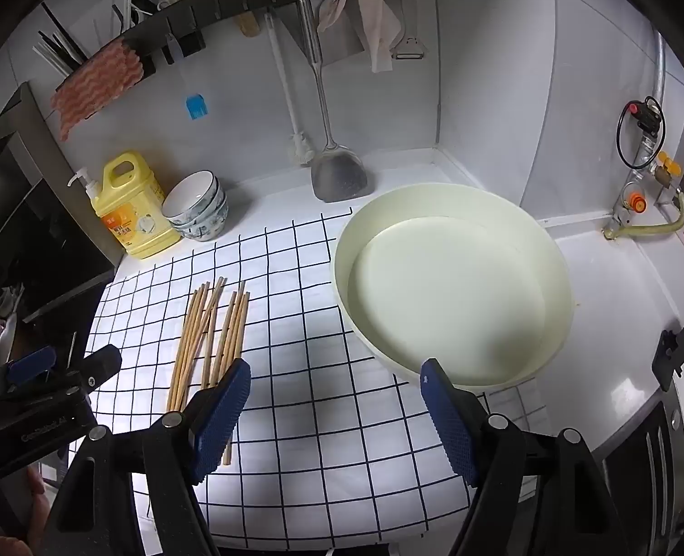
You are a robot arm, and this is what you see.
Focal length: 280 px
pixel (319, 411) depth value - 11 inches
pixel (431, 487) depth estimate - 8 inches
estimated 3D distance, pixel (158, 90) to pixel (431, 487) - 26 inches
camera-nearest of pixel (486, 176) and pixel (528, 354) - pixel (528, 354)
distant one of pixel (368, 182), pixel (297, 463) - pixel (368, 182)
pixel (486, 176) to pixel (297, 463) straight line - 19 inches
